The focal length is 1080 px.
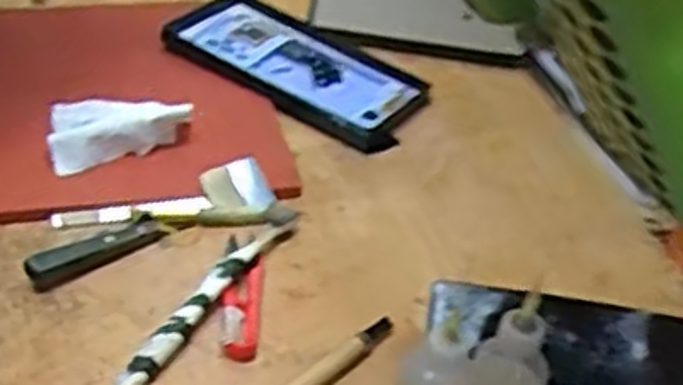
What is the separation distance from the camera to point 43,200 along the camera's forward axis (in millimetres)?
645

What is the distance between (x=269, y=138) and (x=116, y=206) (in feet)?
0.388

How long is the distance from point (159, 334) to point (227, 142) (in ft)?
0.554

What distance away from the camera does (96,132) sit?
67.0 centimetres

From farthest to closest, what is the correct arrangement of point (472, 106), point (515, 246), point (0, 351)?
point (472, 106)
point (515, 246)
point (0, 351)

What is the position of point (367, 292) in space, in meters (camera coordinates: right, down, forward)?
(0.015, 0.058, 0.628)

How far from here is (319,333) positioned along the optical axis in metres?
0.592

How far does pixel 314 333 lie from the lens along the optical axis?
1.946 ft

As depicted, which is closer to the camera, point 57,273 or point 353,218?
point 57,273

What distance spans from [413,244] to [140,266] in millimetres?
166

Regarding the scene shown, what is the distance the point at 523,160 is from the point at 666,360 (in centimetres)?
19.1

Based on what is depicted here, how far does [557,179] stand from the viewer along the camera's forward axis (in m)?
0.730

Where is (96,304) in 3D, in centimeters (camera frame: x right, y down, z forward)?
(-13.3, 6.1, 58.6)

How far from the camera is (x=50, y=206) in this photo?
644mm

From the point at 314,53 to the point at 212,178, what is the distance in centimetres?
18.3

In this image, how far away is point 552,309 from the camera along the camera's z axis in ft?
2.052

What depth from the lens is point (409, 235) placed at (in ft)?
2.212

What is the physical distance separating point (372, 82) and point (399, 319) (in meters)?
0.228

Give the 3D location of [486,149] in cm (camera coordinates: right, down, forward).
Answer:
(10.0, -3.0, 75.1)

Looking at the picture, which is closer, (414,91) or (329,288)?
(329,288)

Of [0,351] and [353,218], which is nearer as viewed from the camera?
[0,351]

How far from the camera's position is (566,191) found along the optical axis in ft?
2.360

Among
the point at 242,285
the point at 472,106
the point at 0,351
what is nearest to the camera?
the point at 0,351
